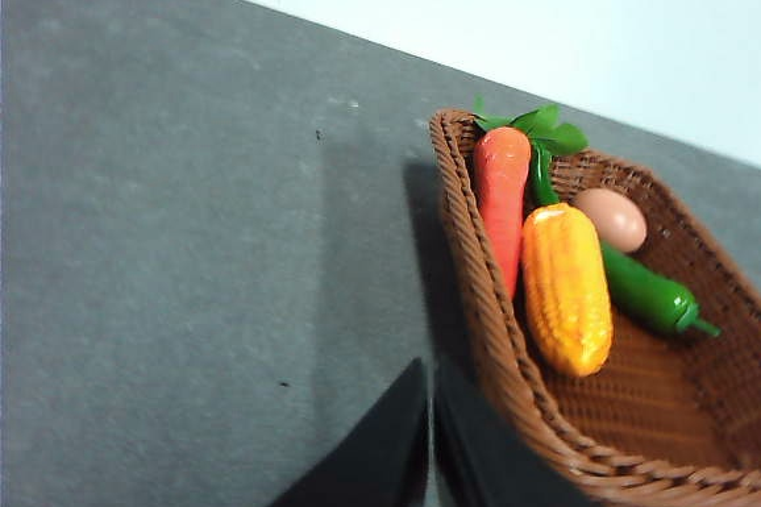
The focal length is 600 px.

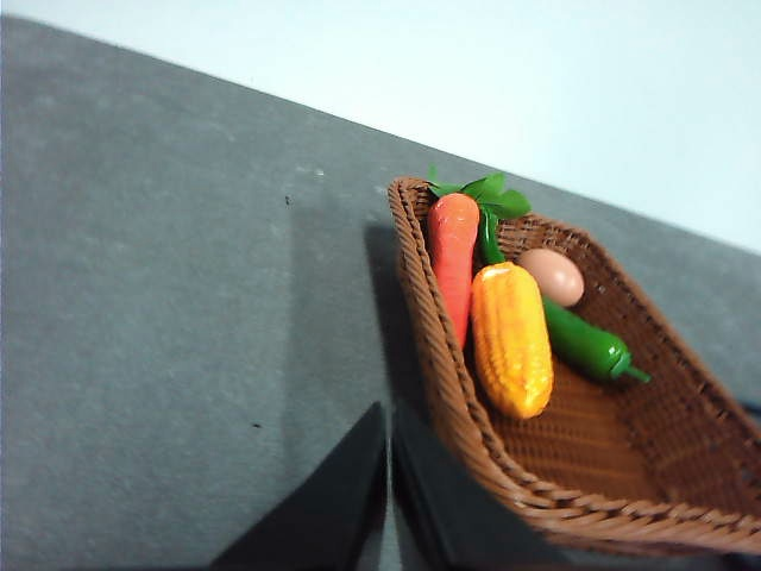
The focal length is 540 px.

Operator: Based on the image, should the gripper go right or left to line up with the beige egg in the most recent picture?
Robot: right
